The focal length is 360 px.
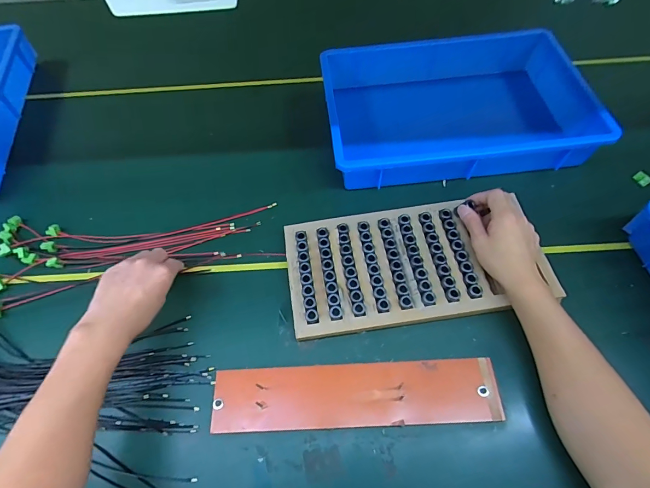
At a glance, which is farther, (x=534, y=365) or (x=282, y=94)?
(x=282, y=94)

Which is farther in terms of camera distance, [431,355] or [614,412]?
[431,355]

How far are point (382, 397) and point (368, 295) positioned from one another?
0.12 metres

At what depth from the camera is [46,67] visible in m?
0.78

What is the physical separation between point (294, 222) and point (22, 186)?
0.49 meters

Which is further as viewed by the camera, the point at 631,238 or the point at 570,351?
the point at 631,238

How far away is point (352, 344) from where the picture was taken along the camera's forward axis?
477mm

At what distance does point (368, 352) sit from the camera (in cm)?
47.1

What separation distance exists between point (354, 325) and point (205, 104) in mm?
560

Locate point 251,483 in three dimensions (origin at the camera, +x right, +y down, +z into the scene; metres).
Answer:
(-0.082, 0.269, 0.404)

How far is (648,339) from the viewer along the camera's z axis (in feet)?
1.53

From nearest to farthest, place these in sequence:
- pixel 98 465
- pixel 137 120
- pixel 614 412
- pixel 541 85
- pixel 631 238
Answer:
pixel 614 412 < pixel 98 465 < pixel 631 238 < pixel 541 85 < pixel 137 120

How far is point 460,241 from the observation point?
1.652 ft

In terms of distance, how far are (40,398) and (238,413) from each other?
0.647 feet

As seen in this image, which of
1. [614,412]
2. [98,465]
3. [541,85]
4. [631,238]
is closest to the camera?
[614,412]

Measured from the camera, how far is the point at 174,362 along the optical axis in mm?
469

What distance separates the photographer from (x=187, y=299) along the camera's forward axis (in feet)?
1.68

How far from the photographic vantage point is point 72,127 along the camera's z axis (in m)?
0.71

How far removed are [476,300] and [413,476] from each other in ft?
0.73

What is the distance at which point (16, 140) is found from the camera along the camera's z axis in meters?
0.68

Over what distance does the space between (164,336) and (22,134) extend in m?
0.53

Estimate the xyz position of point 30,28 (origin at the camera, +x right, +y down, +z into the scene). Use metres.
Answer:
(-0.891, -0.652, 1.090)

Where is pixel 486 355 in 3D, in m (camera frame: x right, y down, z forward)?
(0.205, 0.141, 0.456)
